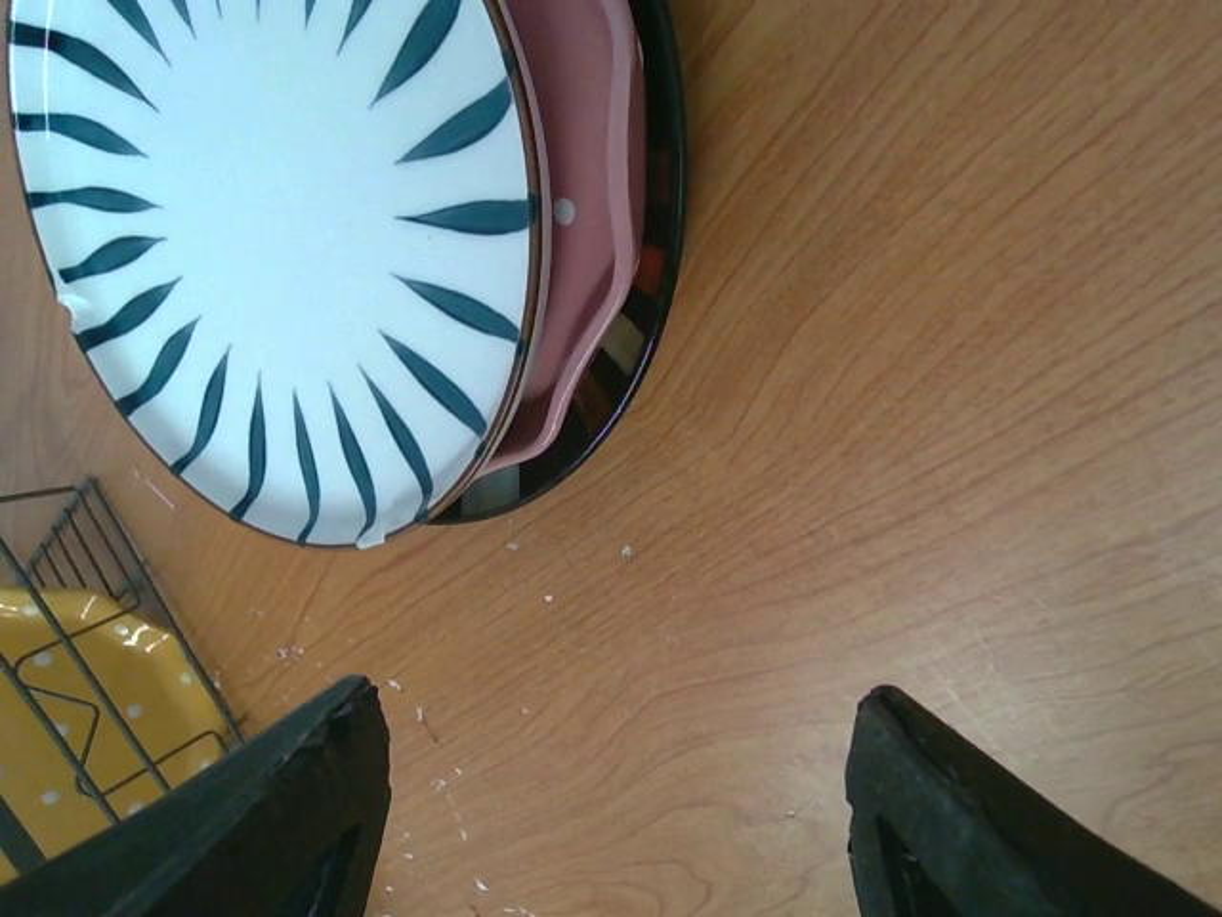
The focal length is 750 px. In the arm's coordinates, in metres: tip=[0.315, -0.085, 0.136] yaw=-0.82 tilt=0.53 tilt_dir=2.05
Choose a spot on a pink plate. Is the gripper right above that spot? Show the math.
Pink plate: at (579, 46)
Spot straight below the gripper: (856, 435)
Gap right in the image: about -0.056 m
Gap up in the image: about 0.091 m
Image right, in the arm's axes = (cos(yaw), sin(yaw)) = (cos(-0.82), sin(-0.82)) = (0.682, -0.731)
Image up, in the arm's axes = (-sin(yaw), cos(yaw)) = (0.731, 0.682)
Move = gap right * image right + gap up * image up = -0.056 * (0.682, -0.731) + 0.091 * (0.731, 0.682) = (0.028, 0.103) m
Target = tip + move = (0.315, -0.085) + (0.028, 0.103) = (0.343, 0.018) m
Distance to move = sqrt(0.028^2 + 0.103^2) = 0.107 m
Lined up (within 0.02 m)? 0.107 >= 0.02, so no
